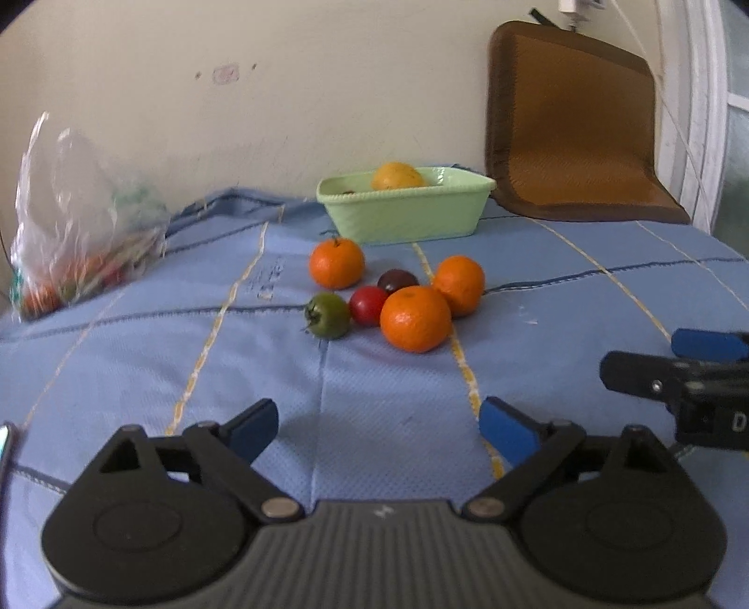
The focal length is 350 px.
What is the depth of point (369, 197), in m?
0.278
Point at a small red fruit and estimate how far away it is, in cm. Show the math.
Pixel: (368, 301)
Edges: (360, 324), (373, 285)
Span in the image = sqrt((373 - 360)**2 + (324 - 285)**2) = 41 px
Actual span ~ 2.4 cm
Depth = focal length * actual span / span in the image = 350 * 2.4 / 41 = 20.5 cm
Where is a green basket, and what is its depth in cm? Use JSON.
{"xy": [440, 210], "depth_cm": 30.0}
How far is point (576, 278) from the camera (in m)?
0.247
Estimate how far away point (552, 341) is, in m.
0.189
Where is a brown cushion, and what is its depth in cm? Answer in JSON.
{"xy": [570, 113], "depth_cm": 39.4}
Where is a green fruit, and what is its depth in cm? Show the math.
Pixel: (326, 314)
Edges: (327, 292), (327, 339)
Span in the image = 339 - 292 = 47 px
Actual span ~ 2.7 cm
Depth = focal length * actual span / span in the image = 350 * 2.7 / 47 = 20.1 cm
